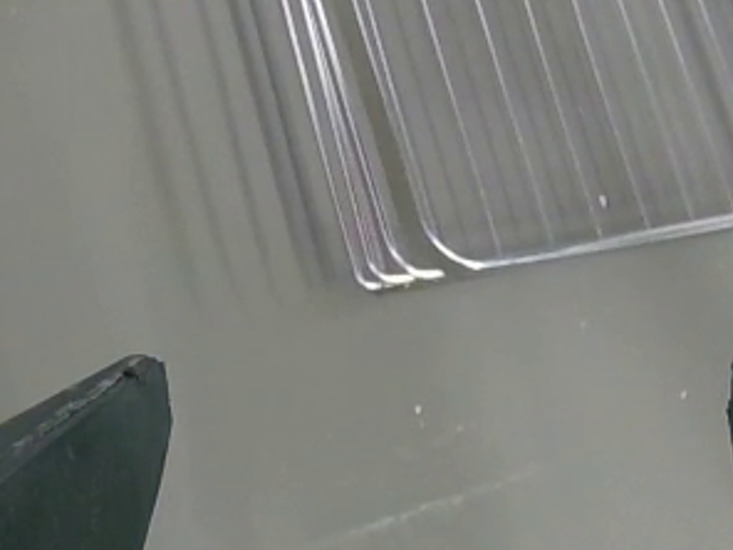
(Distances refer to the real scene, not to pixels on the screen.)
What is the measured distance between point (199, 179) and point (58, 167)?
0.186ft

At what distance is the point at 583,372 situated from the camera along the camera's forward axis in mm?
461

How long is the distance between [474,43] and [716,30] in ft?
0.561

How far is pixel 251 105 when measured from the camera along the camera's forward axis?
0.436 metres

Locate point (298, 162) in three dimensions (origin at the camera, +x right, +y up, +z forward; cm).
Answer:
(-3.0, 5.1, 43.7)

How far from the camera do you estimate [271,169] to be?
0.431m

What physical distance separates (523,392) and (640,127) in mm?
170

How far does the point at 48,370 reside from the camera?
375mm

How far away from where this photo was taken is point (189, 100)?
42.6 centimetres

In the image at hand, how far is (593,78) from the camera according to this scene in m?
0.514

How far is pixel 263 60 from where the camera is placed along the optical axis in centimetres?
44.4

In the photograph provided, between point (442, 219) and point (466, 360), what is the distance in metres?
0.068

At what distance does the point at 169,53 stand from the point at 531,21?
19.5cm

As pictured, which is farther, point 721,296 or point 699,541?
point 721,296

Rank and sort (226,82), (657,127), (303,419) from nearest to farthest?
(303,419) → (226,82) → (657,127)

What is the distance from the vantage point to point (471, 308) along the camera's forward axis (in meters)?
0.449

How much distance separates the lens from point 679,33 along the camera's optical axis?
0.549 metres

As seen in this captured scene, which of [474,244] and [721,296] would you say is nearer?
[474,244]

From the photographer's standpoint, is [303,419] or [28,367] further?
[303,419]

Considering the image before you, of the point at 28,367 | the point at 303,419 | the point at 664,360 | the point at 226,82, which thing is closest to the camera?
the point at 28,367

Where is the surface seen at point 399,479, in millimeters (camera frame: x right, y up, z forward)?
(15, -87, 414)

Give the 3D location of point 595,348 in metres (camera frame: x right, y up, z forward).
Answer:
(0.112, -0.036, 0.467)

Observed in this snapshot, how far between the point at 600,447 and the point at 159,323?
8.32 inches
